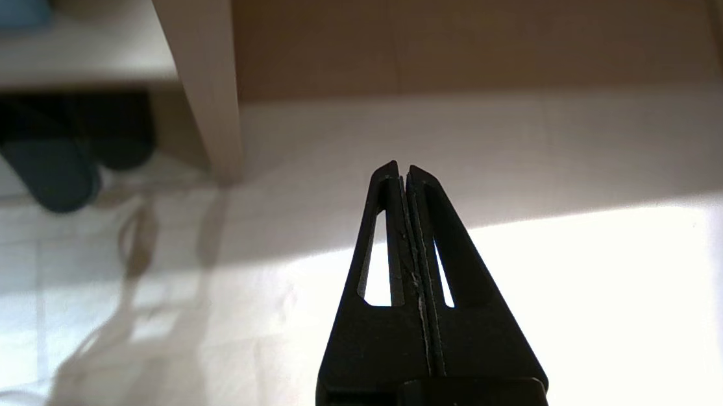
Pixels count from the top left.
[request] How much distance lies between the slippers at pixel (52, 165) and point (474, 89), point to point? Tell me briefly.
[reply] About 0.713 m apart.
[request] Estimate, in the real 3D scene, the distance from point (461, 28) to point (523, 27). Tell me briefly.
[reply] Around 0.151 m, point to point.
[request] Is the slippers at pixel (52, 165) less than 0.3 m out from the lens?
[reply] No.
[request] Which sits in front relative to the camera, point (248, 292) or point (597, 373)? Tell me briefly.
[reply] Closer: point (248, 292)
